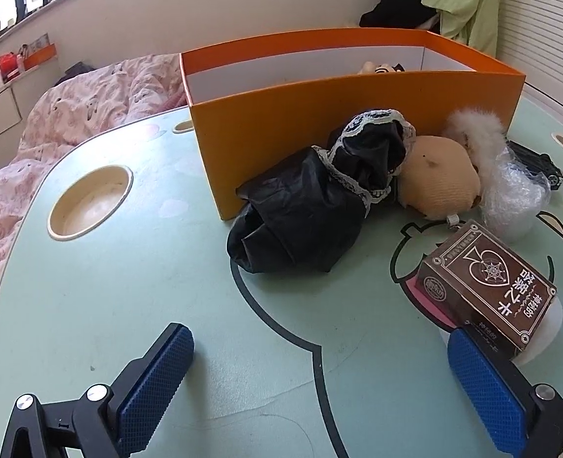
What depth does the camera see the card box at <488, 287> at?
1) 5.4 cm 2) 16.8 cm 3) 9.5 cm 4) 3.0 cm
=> 3
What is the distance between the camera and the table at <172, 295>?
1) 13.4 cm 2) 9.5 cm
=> 1
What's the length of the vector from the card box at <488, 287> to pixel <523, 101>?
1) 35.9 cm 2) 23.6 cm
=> 1
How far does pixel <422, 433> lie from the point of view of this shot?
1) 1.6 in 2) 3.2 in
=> 2
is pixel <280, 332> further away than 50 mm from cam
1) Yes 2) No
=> 1
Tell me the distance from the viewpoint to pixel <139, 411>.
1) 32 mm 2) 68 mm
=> 2
